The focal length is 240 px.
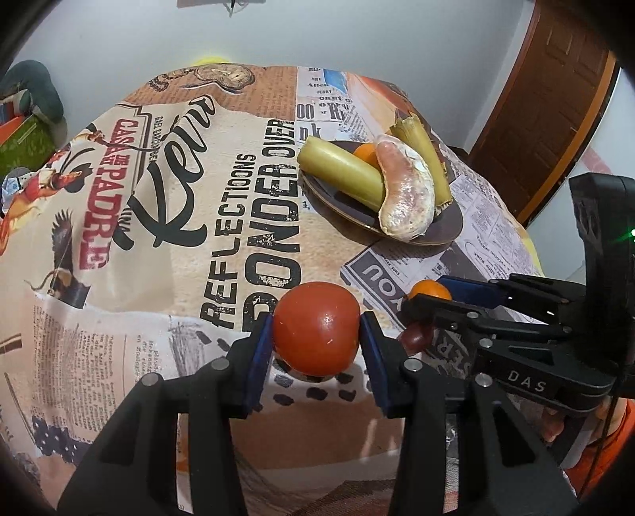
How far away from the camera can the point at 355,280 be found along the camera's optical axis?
0.188 metres

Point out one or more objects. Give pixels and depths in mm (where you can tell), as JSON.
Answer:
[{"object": "brown wooden door", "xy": [556, 99]}, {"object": "red tomato", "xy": [316, 327], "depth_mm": 105}, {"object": "small dark red fruit", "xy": [415, 337], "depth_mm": 149}, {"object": "printed newspaper-style cloth", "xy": [190, 190], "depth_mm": 209}]

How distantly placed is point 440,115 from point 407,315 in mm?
1955

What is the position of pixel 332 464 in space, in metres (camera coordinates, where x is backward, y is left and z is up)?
(-0.096, -0.008, -0.113)

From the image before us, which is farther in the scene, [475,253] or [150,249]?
[475,253]

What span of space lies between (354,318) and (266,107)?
385 mm

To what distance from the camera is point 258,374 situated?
8.0cm

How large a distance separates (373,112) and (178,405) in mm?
487

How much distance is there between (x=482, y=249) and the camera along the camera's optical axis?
254 millimetres

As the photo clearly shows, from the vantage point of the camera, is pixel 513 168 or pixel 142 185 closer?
pixel 142 185

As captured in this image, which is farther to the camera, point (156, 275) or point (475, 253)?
point (475, 253)

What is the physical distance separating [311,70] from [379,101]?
202 millimetres

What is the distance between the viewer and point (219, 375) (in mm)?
70

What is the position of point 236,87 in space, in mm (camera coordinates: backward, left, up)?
(-352, 150, 308)

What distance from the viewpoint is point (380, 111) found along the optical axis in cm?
39.8

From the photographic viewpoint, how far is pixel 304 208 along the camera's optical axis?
0.720 feet

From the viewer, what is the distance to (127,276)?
0.448ft

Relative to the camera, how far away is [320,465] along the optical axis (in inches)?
3.73
